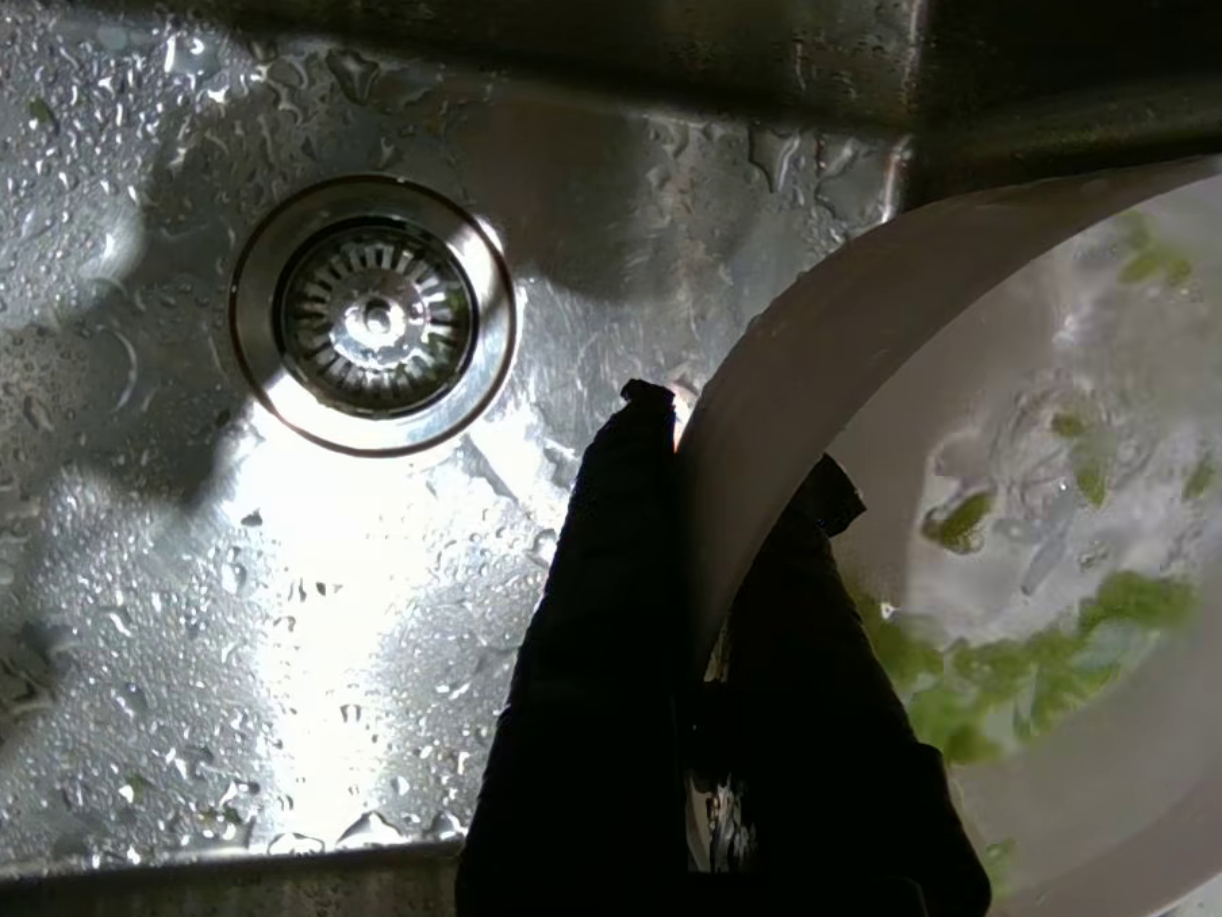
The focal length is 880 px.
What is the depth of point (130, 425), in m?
0.377
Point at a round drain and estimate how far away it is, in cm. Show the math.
Location: (372, 288)
Edges: (231, 315), (514, 315)
Size in the image = 514 - 231 = 283 px
Actual size ≈ 12.2 cm
Distance from the camera = focal length · actual size / size in the image = 880 · 12.2 / 283 = 37.9 cm
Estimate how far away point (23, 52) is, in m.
0.328
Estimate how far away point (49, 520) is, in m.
0.379
